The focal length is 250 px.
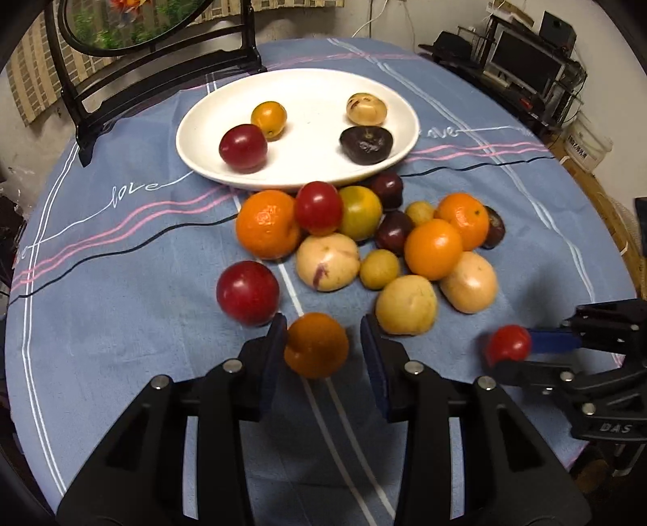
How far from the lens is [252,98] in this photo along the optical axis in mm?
269

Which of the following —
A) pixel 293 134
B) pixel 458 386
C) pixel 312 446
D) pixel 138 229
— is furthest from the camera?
pixel 293 134

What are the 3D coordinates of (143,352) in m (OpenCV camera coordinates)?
(-0.123, 0.066, 0.128)

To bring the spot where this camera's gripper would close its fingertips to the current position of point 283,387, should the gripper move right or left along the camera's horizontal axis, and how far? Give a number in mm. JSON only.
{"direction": "left", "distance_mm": 23}

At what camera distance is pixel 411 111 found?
8.92 inches

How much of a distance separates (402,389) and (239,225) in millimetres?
128

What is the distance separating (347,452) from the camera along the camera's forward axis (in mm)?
109

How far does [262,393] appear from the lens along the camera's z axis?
0.069m

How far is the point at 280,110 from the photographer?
0.213 meters

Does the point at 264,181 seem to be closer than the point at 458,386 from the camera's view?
No

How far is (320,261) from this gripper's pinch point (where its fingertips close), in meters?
0.035

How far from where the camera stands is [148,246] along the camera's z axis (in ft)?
0.552

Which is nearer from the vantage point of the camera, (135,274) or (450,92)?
(135,274)

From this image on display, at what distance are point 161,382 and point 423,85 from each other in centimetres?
48.8

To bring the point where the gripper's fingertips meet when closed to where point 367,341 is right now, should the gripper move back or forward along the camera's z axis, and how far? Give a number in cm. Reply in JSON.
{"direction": "back", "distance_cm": 2.6}

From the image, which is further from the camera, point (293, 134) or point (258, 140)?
point (293, 134)

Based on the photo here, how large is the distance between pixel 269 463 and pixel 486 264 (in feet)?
0.619

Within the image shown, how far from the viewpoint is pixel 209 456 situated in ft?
0.128

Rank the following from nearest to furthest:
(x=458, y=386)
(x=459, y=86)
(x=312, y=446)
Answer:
(x=458, y=386)
(x=312, y=446)
(x=459, y=86)

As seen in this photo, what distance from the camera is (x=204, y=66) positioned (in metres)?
0.304

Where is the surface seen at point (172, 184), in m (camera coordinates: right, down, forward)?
(-0.149, -0.071, 0.205)

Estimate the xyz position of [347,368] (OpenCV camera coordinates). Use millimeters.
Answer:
(14, 66, 136)

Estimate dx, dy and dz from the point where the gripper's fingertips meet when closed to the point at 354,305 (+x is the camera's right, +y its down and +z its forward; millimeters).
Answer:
(21, -3, 27)

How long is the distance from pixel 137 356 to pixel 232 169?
174 mm

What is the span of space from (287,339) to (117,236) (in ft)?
0.625

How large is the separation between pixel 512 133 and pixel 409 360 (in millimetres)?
428

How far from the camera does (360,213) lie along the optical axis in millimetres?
160
